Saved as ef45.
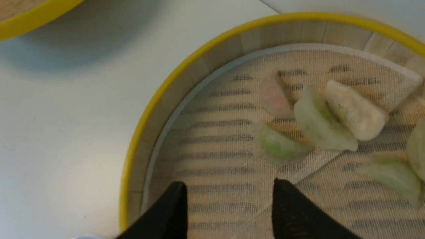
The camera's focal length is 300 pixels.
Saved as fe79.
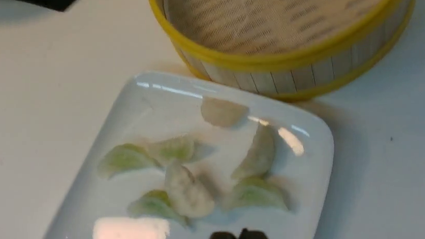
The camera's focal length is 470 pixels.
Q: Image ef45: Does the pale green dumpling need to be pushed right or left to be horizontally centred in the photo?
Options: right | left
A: left
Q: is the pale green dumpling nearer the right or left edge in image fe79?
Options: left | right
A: left
